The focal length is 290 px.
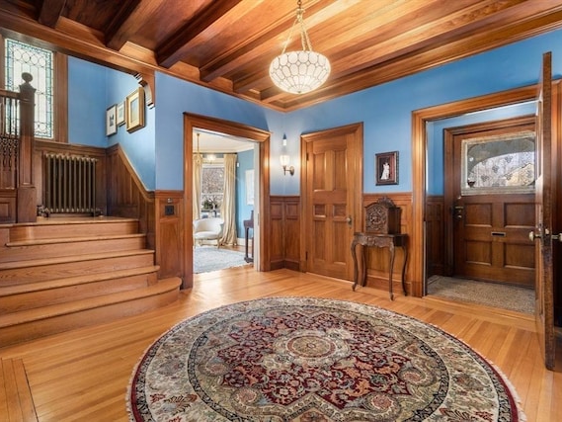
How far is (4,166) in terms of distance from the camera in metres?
3.06

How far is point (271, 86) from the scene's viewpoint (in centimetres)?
454

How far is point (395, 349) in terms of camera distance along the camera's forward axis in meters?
2.28

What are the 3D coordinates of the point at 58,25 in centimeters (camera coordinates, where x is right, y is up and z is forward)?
(-230, 192, 291)

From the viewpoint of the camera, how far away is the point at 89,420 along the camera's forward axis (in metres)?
1.48

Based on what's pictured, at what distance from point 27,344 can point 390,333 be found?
3034 mm

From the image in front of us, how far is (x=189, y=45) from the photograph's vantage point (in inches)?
126

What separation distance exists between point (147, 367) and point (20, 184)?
265cm

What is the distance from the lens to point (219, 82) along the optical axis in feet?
14.0

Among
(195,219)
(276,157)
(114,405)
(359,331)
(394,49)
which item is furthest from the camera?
(195,219)

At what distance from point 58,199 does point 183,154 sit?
95.7 inches

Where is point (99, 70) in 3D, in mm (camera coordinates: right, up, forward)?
(-3294, 2537, 5118)

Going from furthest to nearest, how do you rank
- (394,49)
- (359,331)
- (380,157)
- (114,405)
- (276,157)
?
(276,157), (380,157), (394,49), (359,331), (114,405)

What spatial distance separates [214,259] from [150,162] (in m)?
2.91

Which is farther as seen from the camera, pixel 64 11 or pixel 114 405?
pixel 64 11

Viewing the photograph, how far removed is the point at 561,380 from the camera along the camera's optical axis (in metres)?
1.93

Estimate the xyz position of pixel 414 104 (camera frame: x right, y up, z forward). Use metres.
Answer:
(1.70, 1.36, 3.77)

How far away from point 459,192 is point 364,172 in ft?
5.87

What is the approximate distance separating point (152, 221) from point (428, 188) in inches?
162

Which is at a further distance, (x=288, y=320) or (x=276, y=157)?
(x=276, y=157)

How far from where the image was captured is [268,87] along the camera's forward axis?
181 inches

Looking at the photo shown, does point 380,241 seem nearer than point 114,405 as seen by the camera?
No

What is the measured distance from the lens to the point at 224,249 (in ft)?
24.6
